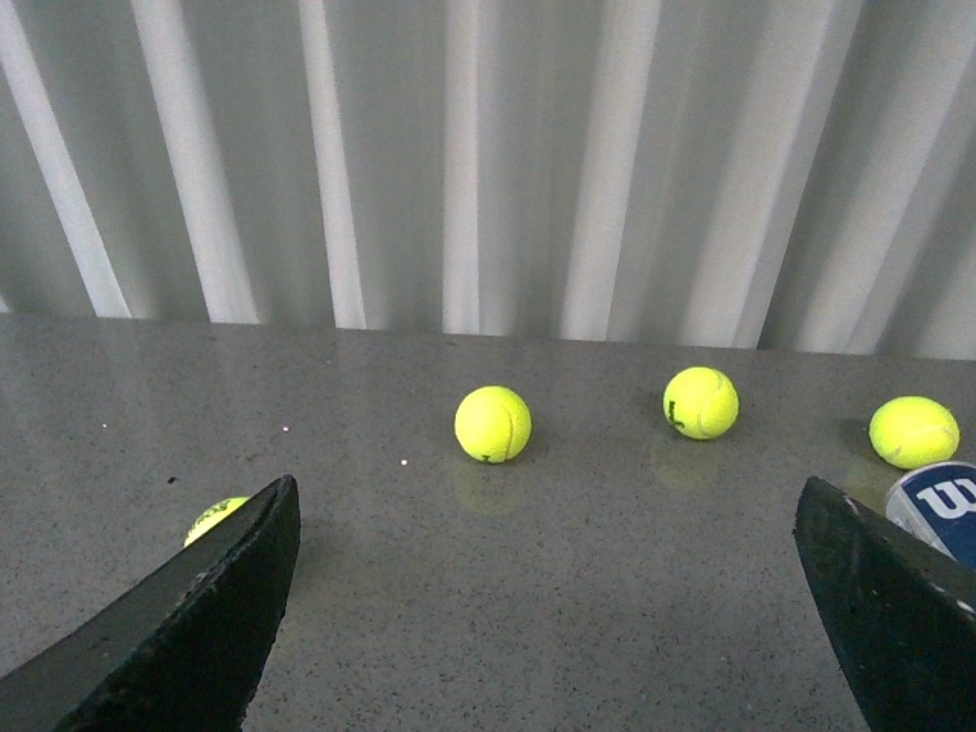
Do we move right or left to line up with the can at (934, 499)? Right, no doubt.
How far to go forward till I'm level with the can at (934, 499)? Approx. 22.8 cm.
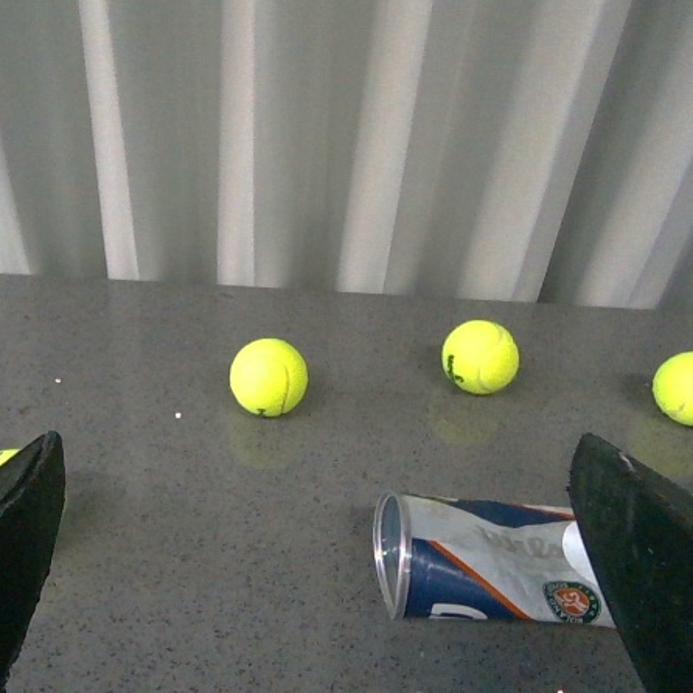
Do we move right or left to line up with the can at (451, 557)? Right, no doubt.
How far to go forward till I'm level with the can at (451, 557)? Approx. 16.6 cm.
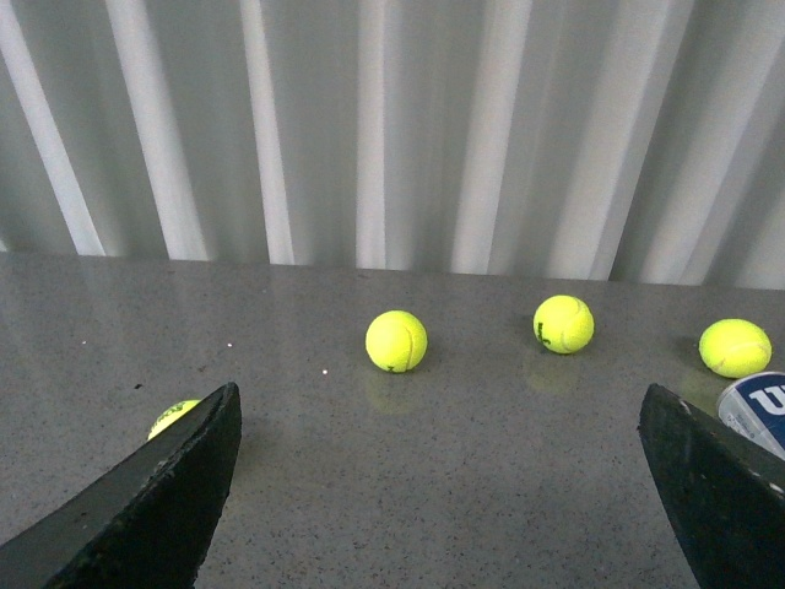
Do we move right or left to line up with the can at (751, 405)? Right, no doubt.
How far to go forward till I'm level with the can at (751, 405)? Approx. 21.7 cm.
